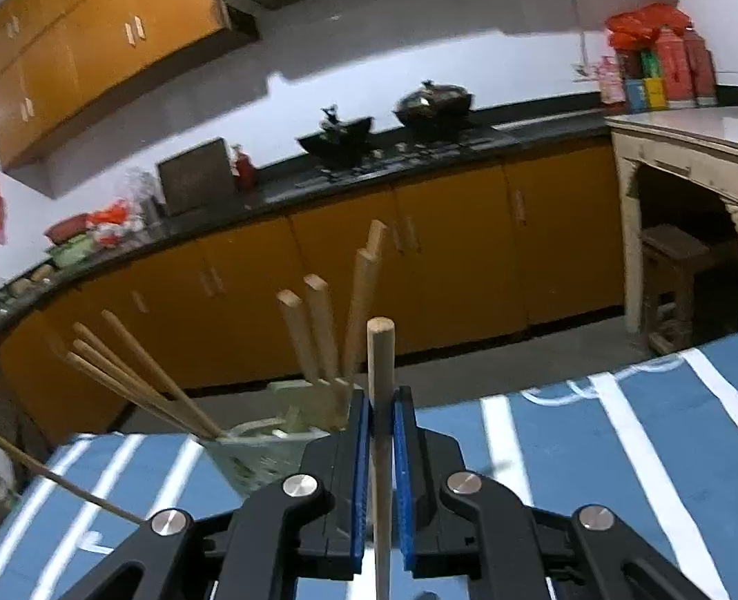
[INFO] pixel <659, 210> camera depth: 1.26 m
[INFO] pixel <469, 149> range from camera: 1.36 m
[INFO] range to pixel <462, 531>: 0.07 m
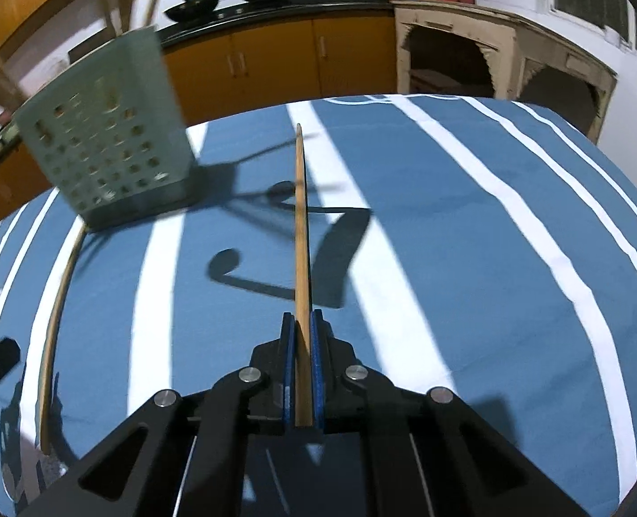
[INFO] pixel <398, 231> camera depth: 0.17 m
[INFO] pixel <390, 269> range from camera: 0.15 m
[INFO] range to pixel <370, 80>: 1.21 m
